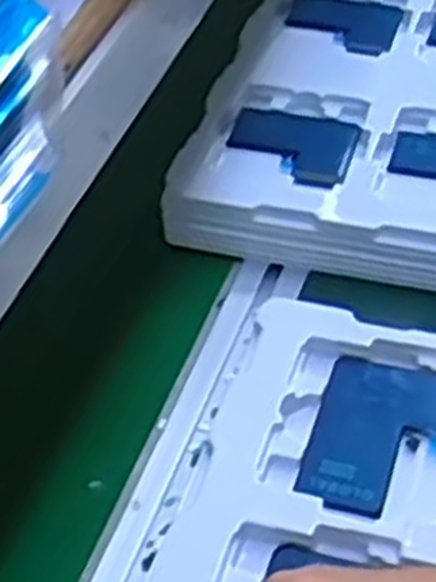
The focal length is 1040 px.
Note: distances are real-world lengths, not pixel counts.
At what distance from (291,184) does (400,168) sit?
66 millimetres

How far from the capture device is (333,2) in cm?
73.2

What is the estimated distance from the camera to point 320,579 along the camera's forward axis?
310 millimetres

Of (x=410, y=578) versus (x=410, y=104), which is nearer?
(x=410, y=578)

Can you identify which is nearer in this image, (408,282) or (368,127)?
(408,282)

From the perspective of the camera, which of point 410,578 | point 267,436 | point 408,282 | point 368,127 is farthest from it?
point 368,127

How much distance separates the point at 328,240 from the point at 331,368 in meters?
0.140

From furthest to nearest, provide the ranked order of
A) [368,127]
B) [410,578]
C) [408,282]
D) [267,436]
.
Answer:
[368,127] → [408,282] → [267,436] → [410,578]

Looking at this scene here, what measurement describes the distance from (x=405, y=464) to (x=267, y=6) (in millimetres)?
407

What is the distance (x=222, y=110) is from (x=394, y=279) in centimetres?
15.8

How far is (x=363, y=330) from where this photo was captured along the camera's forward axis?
17.93 inches

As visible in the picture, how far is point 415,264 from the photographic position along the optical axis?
1.871 ft

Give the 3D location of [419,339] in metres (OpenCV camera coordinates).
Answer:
(0.089, 0.021, 0.452)

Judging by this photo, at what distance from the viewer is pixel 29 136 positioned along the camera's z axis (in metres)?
0.315

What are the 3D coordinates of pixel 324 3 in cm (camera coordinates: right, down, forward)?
(7.4, -19.8, 73.2)

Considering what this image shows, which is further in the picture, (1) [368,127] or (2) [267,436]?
(1) [368,127]

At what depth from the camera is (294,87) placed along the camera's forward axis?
0.661 meters

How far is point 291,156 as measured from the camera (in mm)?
619

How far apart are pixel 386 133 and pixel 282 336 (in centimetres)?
21.8

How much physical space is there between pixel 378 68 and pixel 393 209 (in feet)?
0.426

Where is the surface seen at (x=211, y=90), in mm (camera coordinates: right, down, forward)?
(-3, -127, 673)

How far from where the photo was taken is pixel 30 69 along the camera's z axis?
31.0 cm

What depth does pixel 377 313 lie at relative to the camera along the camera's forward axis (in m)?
0.602
